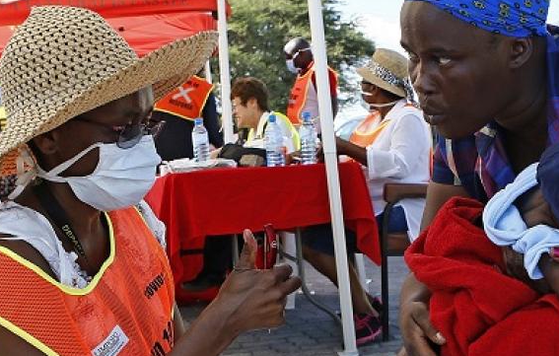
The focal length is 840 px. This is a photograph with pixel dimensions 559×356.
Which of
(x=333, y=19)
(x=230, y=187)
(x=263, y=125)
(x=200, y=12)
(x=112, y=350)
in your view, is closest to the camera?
(x=112, y=350)

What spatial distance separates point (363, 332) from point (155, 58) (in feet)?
11.7

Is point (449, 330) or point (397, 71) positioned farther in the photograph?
point (397, 71)

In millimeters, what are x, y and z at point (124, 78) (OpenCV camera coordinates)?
(-315, -204, 1773)

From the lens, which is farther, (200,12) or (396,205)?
(200,12)

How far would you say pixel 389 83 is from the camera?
537cm

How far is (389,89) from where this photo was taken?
5.39m

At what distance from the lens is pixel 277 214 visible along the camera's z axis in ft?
16.2

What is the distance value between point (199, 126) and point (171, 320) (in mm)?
4052

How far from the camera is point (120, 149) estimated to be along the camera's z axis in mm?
1851

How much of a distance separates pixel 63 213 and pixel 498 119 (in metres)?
0.95

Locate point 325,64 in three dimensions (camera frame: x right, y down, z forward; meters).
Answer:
(0.27, -0.65, 4.80)

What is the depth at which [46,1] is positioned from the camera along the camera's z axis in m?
8.15

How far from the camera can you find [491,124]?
184 cm

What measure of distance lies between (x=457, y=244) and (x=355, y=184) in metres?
3.33

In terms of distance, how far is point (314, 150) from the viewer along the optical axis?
207 inches

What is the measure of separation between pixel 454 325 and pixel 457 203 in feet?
1.01

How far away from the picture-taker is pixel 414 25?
1675 mm

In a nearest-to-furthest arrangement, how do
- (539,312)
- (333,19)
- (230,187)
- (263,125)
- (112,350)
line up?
(539,312), (112,350), (230,187), (263,125), (333,19)

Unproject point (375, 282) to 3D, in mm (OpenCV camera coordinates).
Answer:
(816, 892, 7134)

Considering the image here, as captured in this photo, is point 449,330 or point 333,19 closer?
point 449,330

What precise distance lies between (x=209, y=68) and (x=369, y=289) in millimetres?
5633

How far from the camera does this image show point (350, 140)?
591cm
